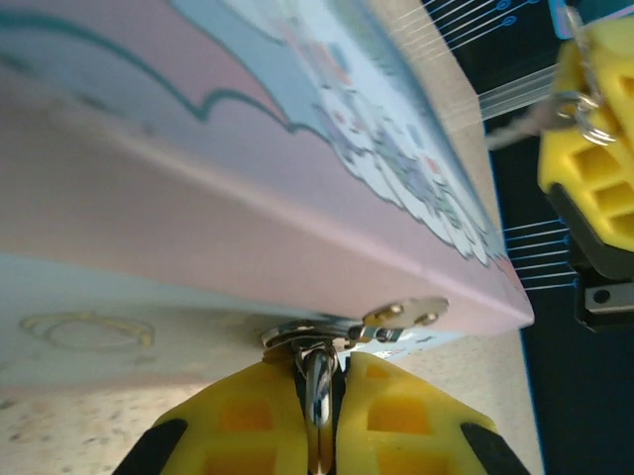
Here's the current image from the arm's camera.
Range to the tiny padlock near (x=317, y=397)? 0.068 metres.
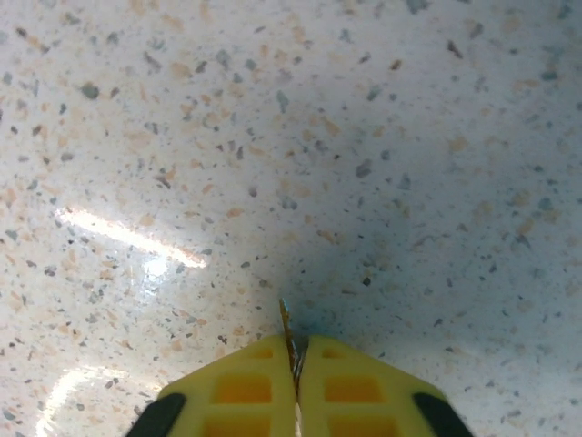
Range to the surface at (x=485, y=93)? 0.075 metres.
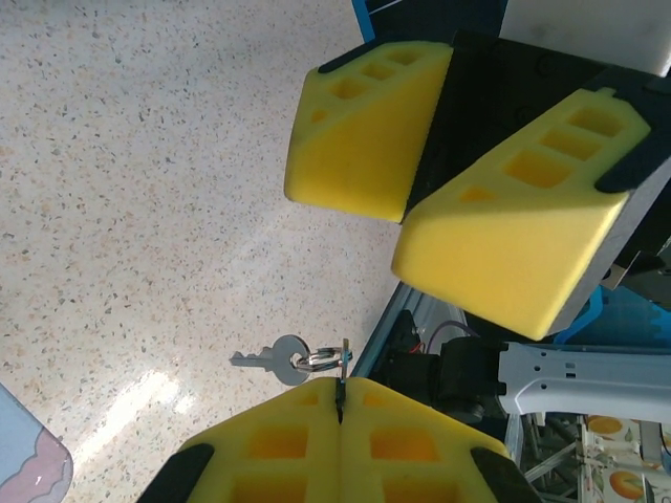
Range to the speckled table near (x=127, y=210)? 0.259 metres.
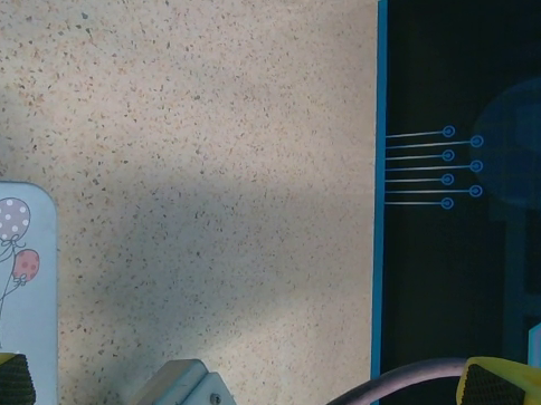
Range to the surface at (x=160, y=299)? 0.322 metres.
